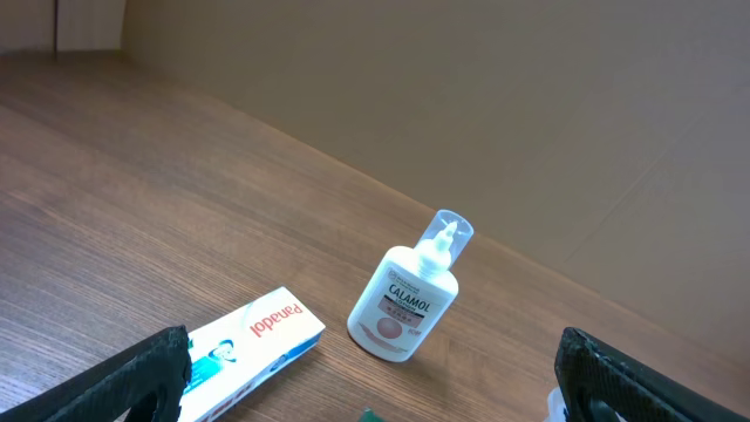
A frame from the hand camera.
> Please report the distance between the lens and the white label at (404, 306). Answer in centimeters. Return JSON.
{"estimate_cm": 29.2}
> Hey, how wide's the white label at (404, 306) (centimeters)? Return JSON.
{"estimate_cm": 5.0}
